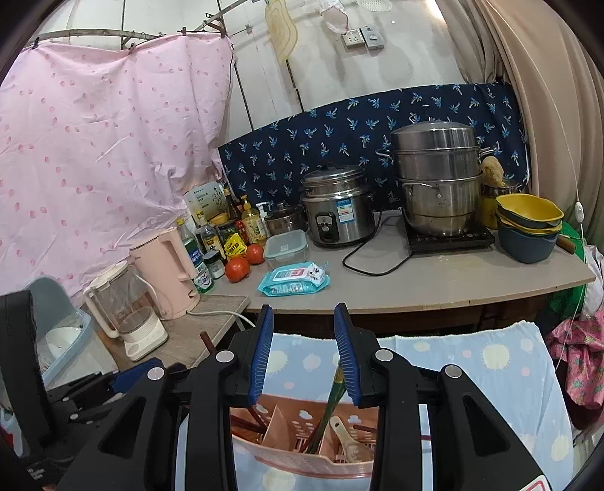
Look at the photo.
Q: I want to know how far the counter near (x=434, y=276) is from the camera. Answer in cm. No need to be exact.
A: 53 centimeters
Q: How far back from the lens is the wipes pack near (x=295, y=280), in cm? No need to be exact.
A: 62 centimeters
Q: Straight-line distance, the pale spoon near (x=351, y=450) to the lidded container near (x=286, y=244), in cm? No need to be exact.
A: 64 centimeters
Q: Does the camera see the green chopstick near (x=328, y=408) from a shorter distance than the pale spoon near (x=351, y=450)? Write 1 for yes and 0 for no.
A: 1
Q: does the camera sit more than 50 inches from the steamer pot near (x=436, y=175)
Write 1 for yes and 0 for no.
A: 0
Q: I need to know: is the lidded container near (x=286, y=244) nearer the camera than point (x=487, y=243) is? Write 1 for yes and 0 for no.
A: 0
